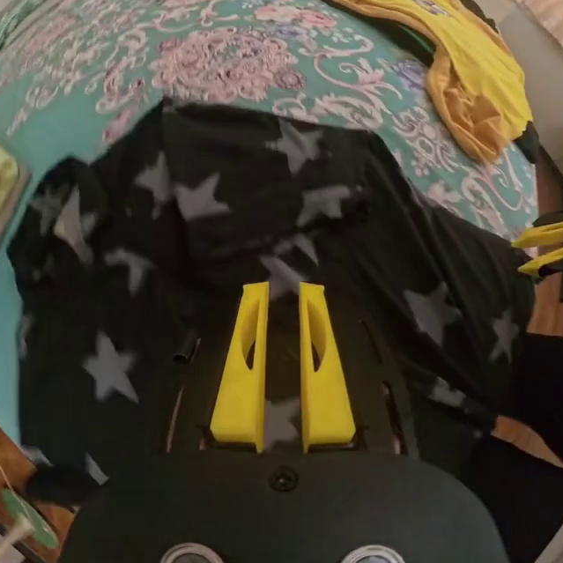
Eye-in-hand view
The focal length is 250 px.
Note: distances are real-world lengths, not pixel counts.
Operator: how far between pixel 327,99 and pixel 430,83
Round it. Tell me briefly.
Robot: Pixel 327,99 and pixel 430,83 are 26 centimeters apart.
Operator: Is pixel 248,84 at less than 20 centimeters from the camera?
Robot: nope
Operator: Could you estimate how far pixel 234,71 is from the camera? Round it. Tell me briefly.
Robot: The camera is separated from pixel 234,71 by 33 centimeters.
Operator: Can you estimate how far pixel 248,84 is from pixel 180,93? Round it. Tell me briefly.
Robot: The 3D distance between pixel 180,93 and pixel 248,84 comes to 11 centimeters.
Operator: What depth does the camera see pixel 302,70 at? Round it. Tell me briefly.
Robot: Pixel 302,70 has a depth from the camera of 34 centimeters.
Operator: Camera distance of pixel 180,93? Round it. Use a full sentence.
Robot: From where the picture was taken, pixel 180,93 is about 32 centimeters away.
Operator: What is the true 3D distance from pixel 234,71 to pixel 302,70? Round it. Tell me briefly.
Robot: The Euclidean distance from pixel 234,71 to pixel 302,70 measures 12 centimeters.
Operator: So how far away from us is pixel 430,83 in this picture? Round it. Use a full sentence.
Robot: The estimated depth of pixel 430,83 from the camera is 36 centimeters.
